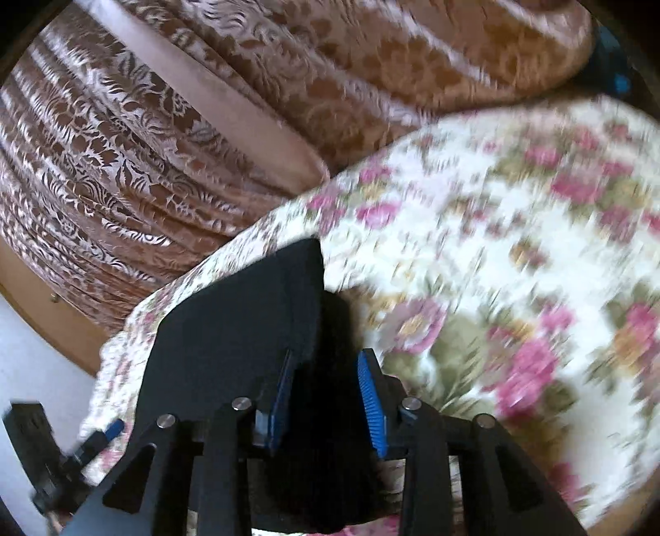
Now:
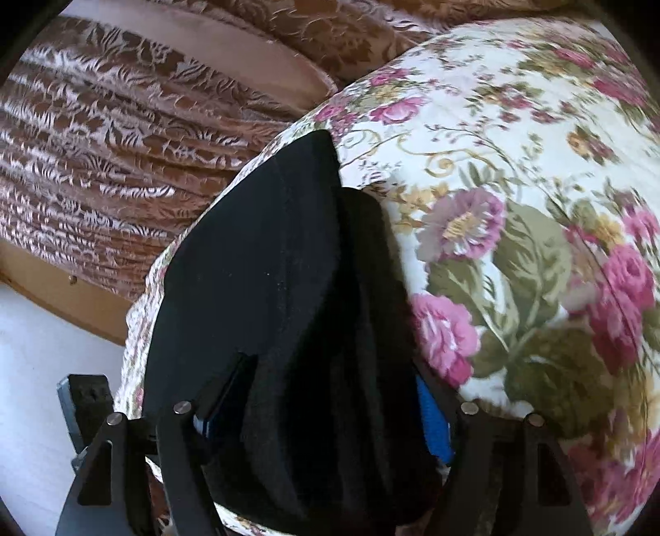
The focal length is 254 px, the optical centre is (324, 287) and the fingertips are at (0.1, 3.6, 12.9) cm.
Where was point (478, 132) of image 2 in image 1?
[439, 244]
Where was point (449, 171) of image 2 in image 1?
[410, 280]
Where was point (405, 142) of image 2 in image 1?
[380, 248]
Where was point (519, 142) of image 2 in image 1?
[469, 254]
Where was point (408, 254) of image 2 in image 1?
[369, 345]
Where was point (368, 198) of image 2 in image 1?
[344, 301]
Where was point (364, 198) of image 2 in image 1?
[342, 301]
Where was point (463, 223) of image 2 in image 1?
[413, 325]
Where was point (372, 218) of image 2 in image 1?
[347, 317]
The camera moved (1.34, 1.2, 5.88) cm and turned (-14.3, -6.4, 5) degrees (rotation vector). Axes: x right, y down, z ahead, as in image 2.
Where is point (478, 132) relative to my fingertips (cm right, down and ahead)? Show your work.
Same point in image 1: (439, 244)
Lens distortion: too large to triangulate
Estimated depth ≈ 13.9 cm
Right of the camera ≈ 11.6 cm
Down from the camera ≈ -11.7 cm
Offset = (right, down, depth) − fingertips = (11.6, -11.7, 13.9) − (0.1, 3.6, 12.9) = (11.5, -15.3, 1.0) cm
Is that point where the fingertips would close? no
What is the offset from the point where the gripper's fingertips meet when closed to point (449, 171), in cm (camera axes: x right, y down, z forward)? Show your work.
Same point in image 1: (410, 280)
Lens distortion: too large to triangulate
Estimated depth ≈ 14.5 cm
Right of the camera ≈ 8.5 cm
Down from the camera ≈ -7.9 cm
Offset = (right, down, depth) − fingertips = (8.5, -7.9, 14.5) − (0.1, 3.6, 12.9) = (8.4, -11.5, 1.6) cm
Is that point where the fingertips would close? no
